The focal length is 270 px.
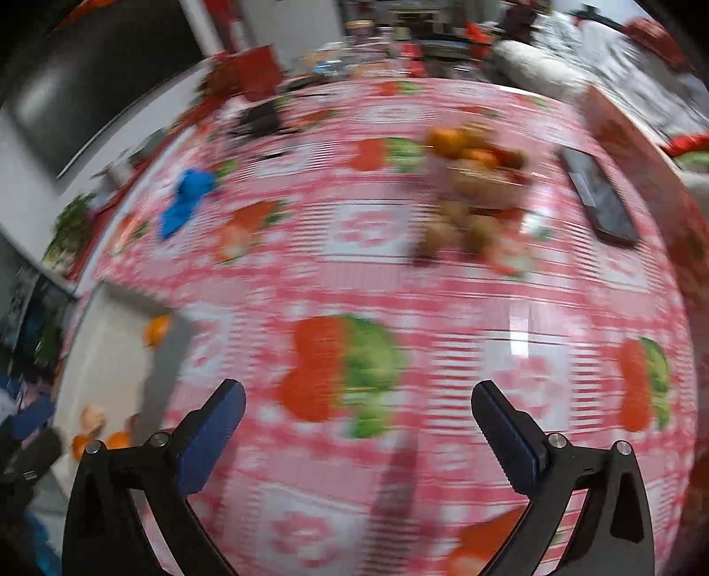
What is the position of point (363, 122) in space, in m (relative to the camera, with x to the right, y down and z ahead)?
(0.008, -0.252, 0.322)

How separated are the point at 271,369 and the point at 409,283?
115mm

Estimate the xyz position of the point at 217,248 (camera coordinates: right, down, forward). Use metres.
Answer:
(-0.143, -0.055, 0.249)

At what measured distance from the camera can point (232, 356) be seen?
0.618ft

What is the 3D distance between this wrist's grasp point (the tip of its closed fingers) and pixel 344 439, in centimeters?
5.1

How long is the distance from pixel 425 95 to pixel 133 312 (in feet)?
1.724

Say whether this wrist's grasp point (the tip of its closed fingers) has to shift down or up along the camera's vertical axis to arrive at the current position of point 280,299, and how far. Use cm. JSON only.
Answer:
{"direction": "up", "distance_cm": 3.9}

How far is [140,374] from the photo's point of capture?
19.3 cm

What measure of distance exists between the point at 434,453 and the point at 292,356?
11.2cm

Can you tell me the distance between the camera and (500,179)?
175 mm

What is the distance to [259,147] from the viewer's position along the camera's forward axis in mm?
344

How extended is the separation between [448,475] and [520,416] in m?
0.081

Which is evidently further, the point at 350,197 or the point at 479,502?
the point at 350,197

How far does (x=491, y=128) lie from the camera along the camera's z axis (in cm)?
21.1

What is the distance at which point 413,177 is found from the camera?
0.247 meters

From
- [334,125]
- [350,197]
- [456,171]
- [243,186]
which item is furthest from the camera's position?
[334,125]

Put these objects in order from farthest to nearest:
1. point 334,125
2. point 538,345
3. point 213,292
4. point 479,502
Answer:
point 334,125 → point 213,292 → point 538,345 → point 479,502

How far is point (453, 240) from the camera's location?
0.203m

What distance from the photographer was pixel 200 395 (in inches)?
7.01

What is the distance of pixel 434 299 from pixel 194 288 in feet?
0.708

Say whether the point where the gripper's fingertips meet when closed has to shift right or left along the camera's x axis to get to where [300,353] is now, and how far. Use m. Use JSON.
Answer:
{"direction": "left", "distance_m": 0.040}

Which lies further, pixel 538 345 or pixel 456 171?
pixel 456 171

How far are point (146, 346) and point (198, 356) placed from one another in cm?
7.8

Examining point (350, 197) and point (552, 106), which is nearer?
point (350, 197)

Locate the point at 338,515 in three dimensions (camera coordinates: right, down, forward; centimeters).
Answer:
(-1.1, 12.7, 12.7)

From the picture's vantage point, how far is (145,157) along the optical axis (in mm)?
1218

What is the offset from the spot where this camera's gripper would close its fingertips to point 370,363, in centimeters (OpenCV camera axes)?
(0.7, 0.2, 4.1)
